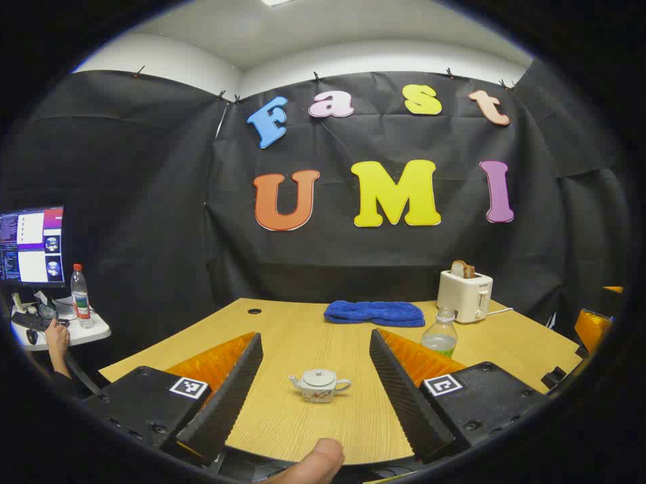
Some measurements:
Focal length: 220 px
Relative to the camera, the blue towel located at [375, 312] sits at a depth of 622 millimeters.
By my estimate, the white toaster located at [465, 295] is 502 millimeters from the camera.
For point [317, 362] versus point [324, 134], the deeper object is point [324, 134].
